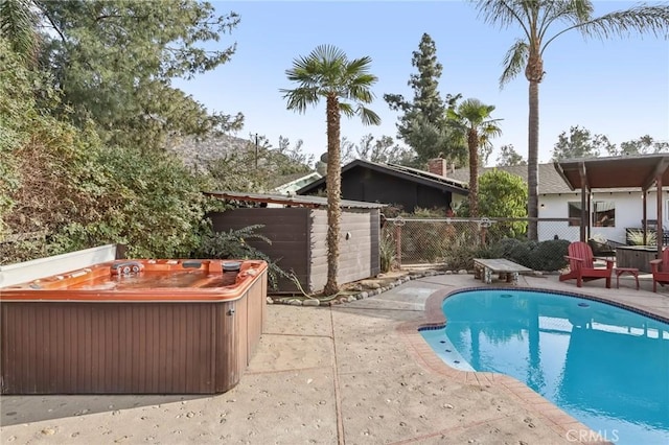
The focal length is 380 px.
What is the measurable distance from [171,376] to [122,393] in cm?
48

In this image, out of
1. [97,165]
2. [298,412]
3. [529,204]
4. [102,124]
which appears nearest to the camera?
[298,412]

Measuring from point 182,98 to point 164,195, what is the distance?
7.00 meters

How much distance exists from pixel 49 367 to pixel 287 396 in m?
2.20

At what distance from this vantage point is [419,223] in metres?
12.7

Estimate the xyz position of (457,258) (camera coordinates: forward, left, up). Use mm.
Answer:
(11258, -3638, -1068)

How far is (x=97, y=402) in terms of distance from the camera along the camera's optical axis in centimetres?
337

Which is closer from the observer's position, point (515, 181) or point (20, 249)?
point (20, 249)

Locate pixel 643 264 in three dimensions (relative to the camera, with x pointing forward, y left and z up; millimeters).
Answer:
(10164, -8261, -1132)

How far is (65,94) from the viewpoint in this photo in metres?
9.33

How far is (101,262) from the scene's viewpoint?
18.5ft

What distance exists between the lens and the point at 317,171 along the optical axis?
21234 mm

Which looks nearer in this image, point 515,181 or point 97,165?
point 97,165

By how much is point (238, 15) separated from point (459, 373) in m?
14.5

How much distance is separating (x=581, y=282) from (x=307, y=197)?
6.77m

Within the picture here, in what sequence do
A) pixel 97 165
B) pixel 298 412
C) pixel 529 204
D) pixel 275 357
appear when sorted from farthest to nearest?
pixel 529 204 > pixel 97 165 > pixel 275 357 > pixel 298 412

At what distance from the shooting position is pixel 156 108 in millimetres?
11555

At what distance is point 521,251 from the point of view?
36.2ft

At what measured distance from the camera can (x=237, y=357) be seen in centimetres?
370

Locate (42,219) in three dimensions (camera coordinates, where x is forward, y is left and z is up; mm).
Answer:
(5387, 4141, 37)

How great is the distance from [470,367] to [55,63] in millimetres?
11701

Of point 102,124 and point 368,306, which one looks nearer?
point 368,306

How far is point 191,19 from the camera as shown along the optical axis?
12227mm
